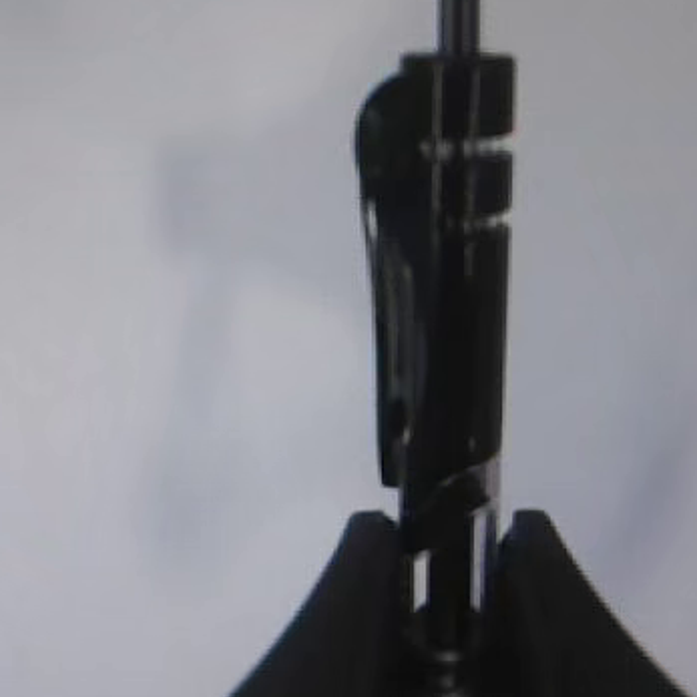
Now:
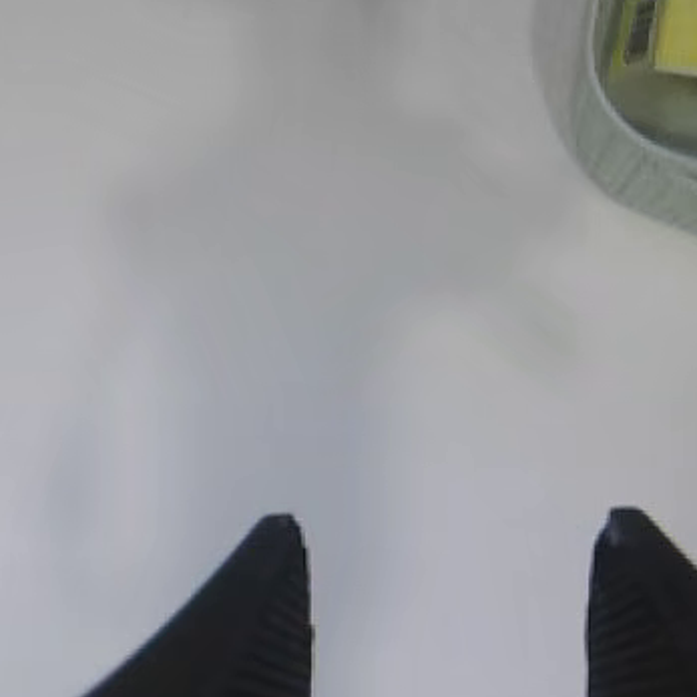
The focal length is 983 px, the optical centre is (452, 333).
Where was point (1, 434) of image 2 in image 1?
[289, 361]
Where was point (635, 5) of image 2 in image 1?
out of view
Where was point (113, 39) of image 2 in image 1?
out of view
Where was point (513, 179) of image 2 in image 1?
out of view
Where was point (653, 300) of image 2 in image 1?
out of view
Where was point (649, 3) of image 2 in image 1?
out of view
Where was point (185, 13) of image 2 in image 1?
out of view
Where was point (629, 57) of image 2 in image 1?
out of view
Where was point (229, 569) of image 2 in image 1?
on the gripper
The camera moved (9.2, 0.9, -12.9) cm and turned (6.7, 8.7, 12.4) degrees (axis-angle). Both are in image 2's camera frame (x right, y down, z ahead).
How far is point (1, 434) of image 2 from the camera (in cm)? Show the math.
Same point in image 1: (289, 361)
Lens distortion: small
With the camera's turn undone = (289, 361) rotated by (-6.7, -8.7, -12.4) degrees = (152, 532)
Shift in x = 152 - 1 = 151 px
Pixels from centre = 152 - 452 = -300 px
Depth = (focal length · move right - pixels from centre · move ahead) / shift = (983 · 9.2 - (-300) · (-12.9)) / 151 = (9043.6 - 3870) / 151 = 5173.6 / 151 = 34.3 cm
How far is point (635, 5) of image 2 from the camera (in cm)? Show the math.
Same point in image 1: out of view, so can't triangulate
Estimated depth ≈ 37.9 cm
